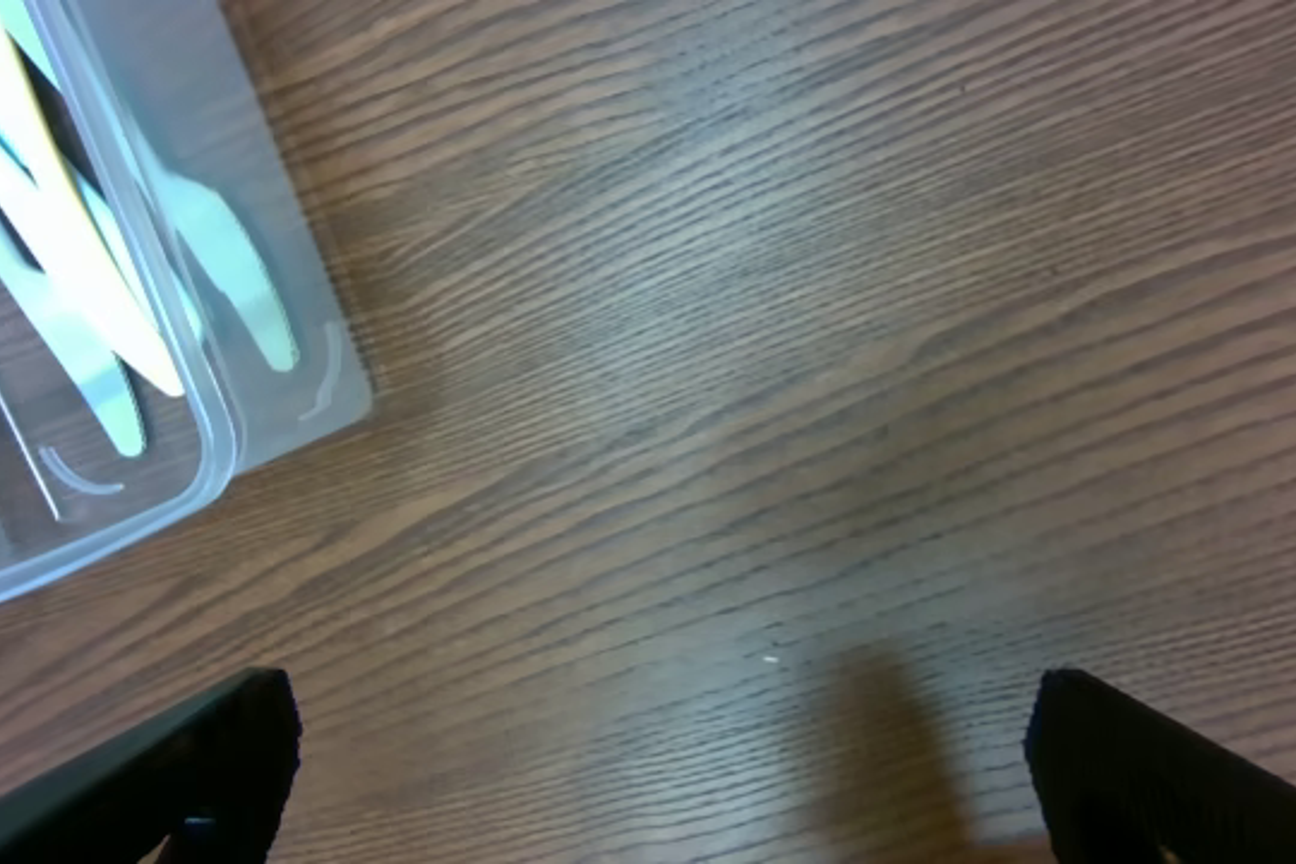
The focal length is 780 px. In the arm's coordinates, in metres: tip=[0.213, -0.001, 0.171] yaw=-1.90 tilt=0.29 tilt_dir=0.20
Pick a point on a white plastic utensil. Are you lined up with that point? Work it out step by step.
White plastic utensil: at (42, 202)
Where the gripper would land: (732, 439)
Error right in the image ≈ -0.261 m
Error up in the image ≈ 0.083 m
Image right, in the arm's axes = (cos(yaw), sin(yaw)) = (cos(-1.90), sin(-1.90)) = (-0.323, -0.946)
Image up, in the arm's axes = (-sin(yaw), cos(yaw)) = (0.946, -0.323)
Move = error right * image right + error up * image up = -0.261 * (-0.323, -0.946) + 0.083 * (0.946, -0.323) = (0.163, 0.220) m
Goal = tip + move = (0.213, -0.001) + (0.163, 0.220) = (0.376, 0.219) m
Distance to move = sqrt(0.163^2 + 0.220^2) = 0.274 m
Lined up (within 0.02 m)? 0.274 >= 0.02, so no
